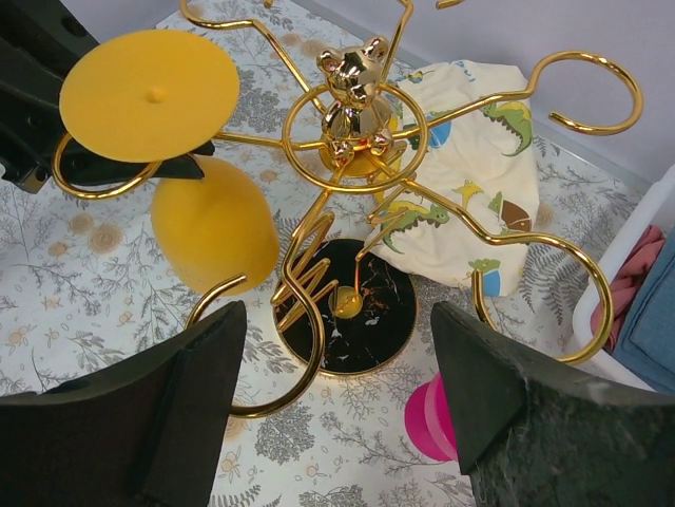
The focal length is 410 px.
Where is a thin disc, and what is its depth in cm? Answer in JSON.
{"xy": [151, 94], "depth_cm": 17.9}
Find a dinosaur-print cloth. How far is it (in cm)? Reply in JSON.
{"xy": [479, 164], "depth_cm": 48.1}
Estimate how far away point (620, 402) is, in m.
0.056
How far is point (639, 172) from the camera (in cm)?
53.3
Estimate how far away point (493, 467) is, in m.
0.092
